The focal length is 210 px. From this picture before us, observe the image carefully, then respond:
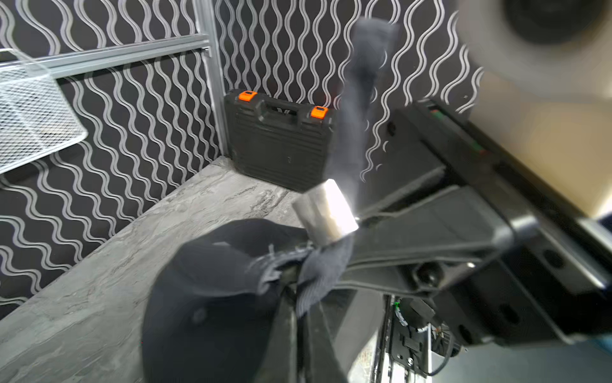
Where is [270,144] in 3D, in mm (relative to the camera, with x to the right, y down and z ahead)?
(-98, -108, 673)

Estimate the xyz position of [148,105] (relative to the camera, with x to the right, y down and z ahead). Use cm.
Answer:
(-42.7, -19.9, 59.8)

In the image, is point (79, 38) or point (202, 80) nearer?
point (79, 38)

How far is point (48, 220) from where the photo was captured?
476 mm

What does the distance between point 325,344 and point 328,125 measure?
0.54 meters

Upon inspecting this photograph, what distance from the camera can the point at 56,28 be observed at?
406mm

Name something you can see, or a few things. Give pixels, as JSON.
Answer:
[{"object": "shiny metal buckle", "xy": [326, 212]}]

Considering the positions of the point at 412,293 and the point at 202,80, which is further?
the point at 202,80

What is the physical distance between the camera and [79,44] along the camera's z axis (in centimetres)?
43.9

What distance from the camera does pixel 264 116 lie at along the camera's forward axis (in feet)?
2.10

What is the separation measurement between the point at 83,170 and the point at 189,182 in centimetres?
28.1

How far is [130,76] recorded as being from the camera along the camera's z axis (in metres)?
0.54

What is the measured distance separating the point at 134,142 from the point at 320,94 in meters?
0.53

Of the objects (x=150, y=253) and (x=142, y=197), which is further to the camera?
(x=142, y=197)

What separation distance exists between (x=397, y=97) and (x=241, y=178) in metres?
0.57

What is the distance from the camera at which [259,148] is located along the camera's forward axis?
2.280 ft

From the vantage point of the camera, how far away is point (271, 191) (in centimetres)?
75.6

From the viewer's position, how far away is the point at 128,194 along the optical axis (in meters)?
0.61
